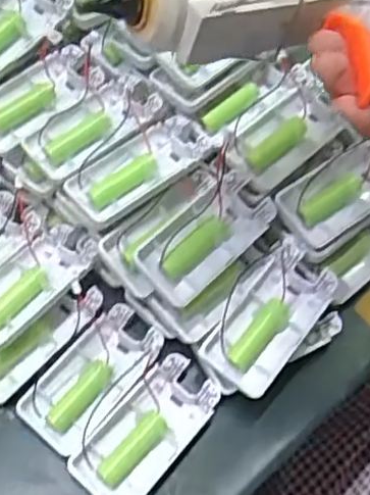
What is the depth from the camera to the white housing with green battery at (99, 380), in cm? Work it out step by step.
Edge pixels: (138, 316), (37, 435)
Physical span across the view ≈ 9.7 cm
Span in the image = √((138 − 37)² + (435 − 316)²) = 156 px
Focal length ≈ 640 px
Distance = focal length × physical span / span in the image = 640 × 9.7 / 156 = 39.8 cm
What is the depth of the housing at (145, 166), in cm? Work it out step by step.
Edge pixels: (72, 217), (201, 127)
Physical span across the view ≈ 10.3 cm
Span in the image = √((201 − 72)² + (217 − 127)²) = 157 px
Distance = focal length × physical span / span in the image = 640 × 10.3 / 157 = 42.0 cm
